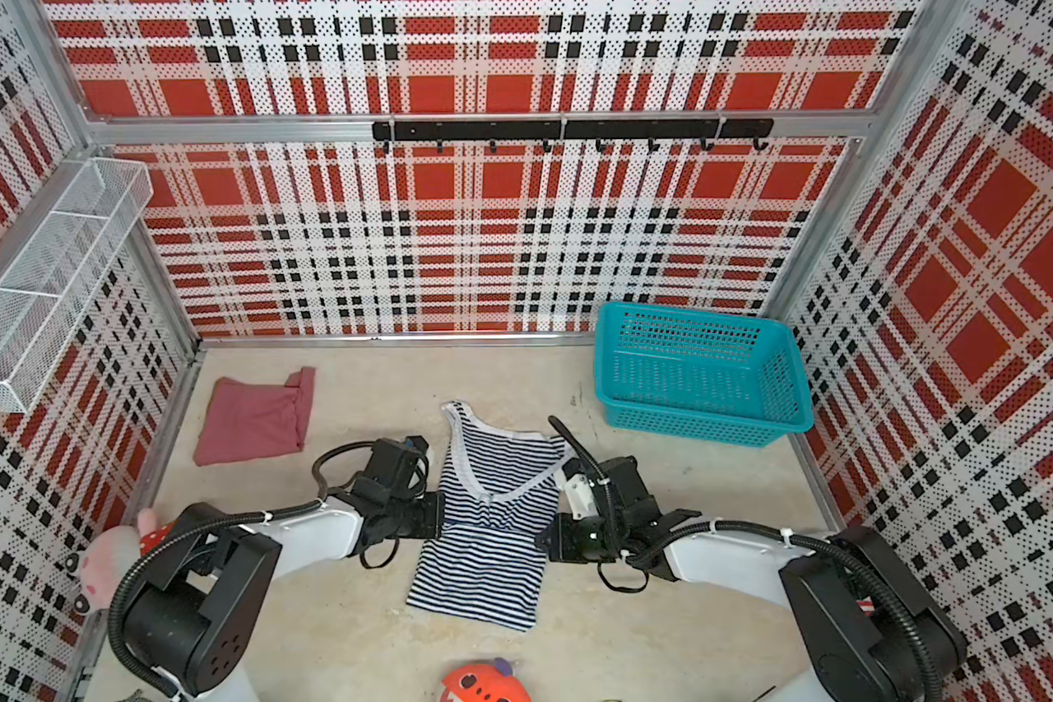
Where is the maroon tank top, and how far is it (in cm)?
(241, 420), 109.0 cm
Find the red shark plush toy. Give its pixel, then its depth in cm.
(491, 700), 72.2 cm
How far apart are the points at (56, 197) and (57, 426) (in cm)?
32.0
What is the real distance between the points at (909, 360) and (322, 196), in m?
0.944
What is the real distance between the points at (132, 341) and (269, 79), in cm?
51.6
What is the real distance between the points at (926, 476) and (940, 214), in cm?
36.2
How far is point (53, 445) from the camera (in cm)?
85.6
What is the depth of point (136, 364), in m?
1.092
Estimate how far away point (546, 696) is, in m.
0.811
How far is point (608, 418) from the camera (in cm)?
107.8
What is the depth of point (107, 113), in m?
0.899
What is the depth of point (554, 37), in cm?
83.4
